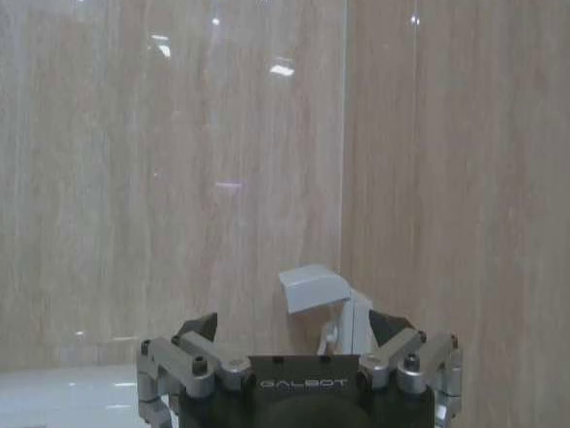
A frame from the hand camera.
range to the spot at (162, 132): 59.9 cm
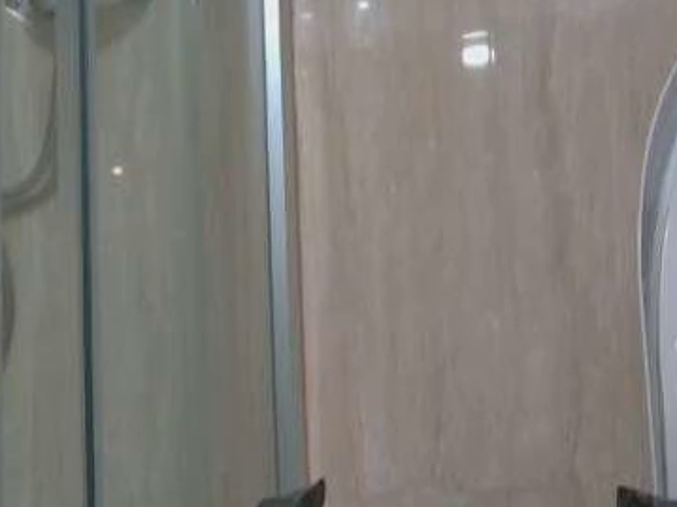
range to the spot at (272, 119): 85.7 cm
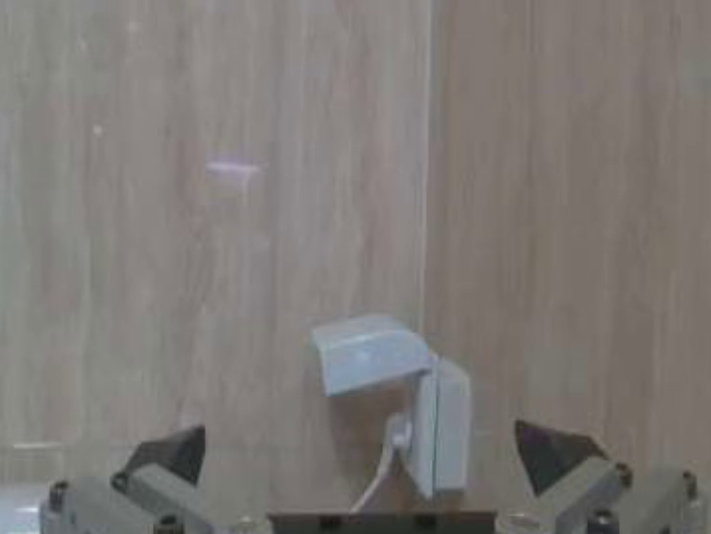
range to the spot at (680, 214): 36.2 cm
